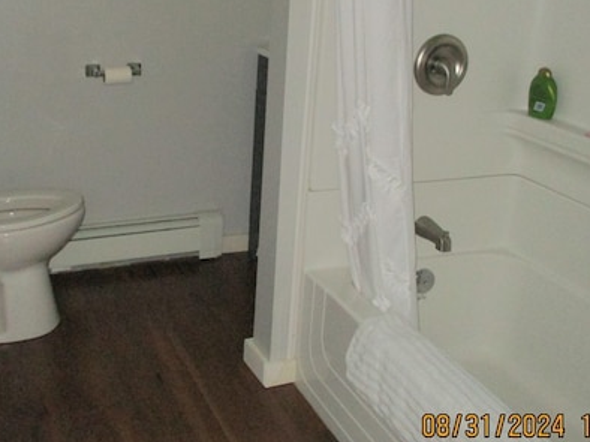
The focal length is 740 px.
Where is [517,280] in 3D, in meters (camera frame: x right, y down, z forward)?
(0.69, 0.18, 2.37)

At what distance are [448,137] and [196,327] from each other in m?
1.09

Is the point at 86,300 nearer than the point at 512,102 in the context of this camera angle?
No

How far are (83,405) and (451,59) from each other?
1.46 meters

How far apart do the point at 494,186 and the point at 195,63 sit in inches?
48.9

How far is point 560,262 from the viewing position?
2250mm

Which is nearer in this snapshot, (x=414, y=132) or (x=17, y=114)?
(x=414, y=132)

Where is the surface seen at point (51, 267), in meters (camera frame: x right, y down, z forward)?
(-0.95, 0.18, 2.84)

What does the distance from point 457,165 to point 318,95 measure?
527 millimetres

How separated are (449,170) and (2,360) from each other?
153 cm

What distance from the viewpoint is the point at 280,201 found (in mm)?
2103

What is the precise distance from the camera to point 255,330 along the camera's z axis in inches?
93.8

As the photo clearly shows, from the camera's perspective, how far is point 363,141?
187 centimetres

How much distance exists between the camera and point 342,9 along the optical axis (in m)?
1.81

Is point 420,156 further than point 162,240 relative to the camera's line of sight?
No

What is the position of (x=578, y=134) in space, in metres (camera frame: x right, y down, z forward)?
(0.78, -0.24, 2.09)

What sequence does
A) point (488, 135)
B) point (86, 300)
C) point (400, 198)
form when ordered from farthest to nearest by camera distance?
point (86, 300) > point (488, 135) > point (400, 198)

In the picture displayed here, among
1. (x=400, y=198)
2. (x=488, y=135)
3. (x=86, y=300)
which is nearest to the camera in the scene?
(x=400, y=198)

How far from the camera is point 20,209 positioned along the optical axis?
2537mm

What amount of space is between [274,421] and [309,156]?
77 centimetres

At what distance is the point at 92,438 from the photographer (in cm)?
203

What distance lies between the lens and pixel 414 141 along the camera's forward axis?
216 centimetres

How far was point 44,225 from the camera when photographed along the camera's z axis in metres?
2.33
